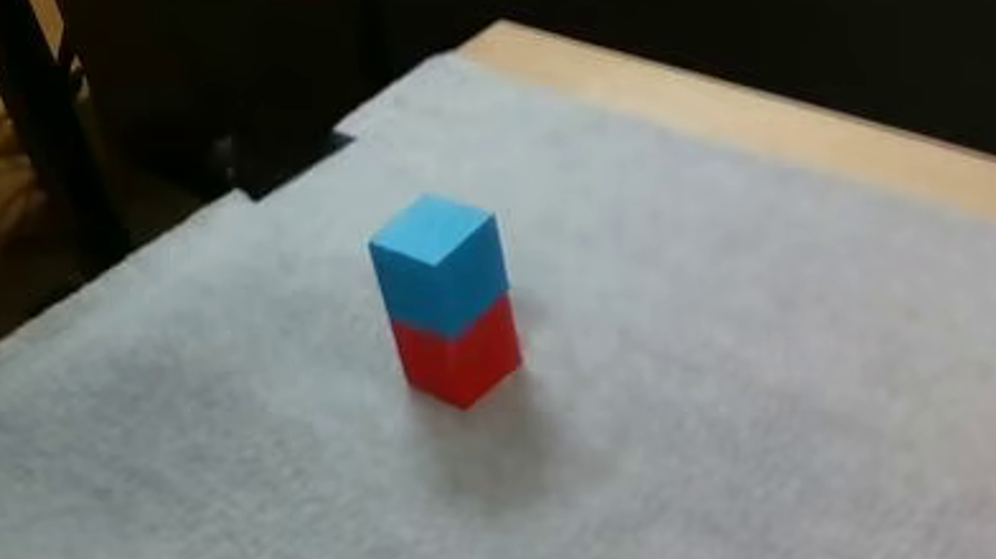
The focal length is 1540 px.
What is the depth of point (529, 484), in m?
0.627
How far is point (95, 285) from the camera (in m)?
0.826
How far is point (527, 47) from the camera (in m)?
0.915
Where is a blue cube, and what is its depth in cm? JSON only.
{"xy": [440, 255], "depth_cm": 62.4}
